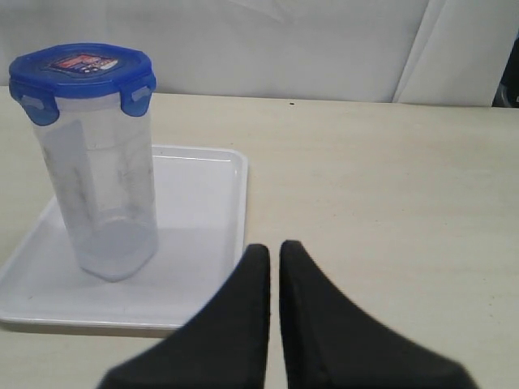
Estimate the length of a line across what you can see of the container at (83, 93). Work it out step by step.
Physical size ≈ 18.2 cm
Edge pixels: (82, 44), (85, 270)
Size in pixels = sqrt((85 - 82)^2 + (270 - 44)^2) = 226 px
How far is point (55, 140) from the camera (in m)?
0.250
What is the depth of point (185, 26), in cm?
60.8
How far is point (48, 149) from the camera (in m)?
0.258
